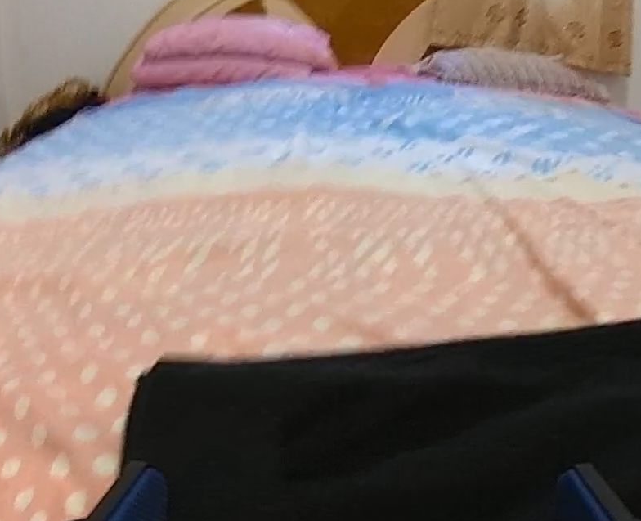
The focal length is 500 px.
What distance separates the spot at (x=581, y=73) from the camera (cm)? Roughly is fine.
173 cm.

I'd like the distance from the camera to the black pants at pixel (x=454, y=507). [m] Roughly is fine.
0.12 m.

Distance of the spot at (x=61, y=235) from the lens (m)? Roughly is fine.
0.35 m.

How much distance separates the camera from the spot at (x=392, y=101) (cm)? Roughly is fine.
93 cm.

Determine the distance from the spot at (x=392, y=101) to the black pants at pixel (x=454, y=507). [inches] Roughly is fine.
35 in.

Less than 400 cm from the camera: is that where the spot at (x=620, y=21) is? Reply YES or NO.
YES.

